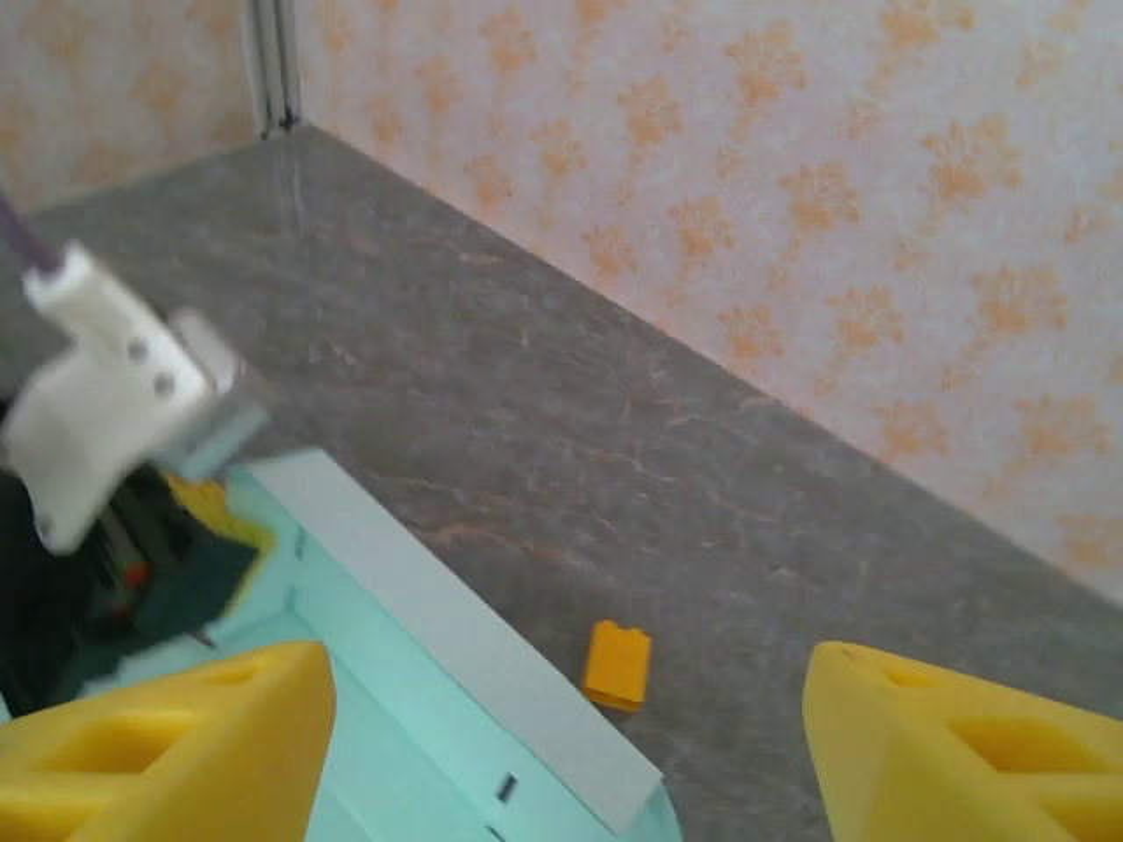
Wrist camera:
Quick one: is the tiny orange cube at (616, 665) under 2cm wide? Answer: No.
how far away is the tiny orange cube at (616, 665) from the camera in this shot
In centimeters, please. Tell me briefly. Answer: About 37.0cm from the camera.
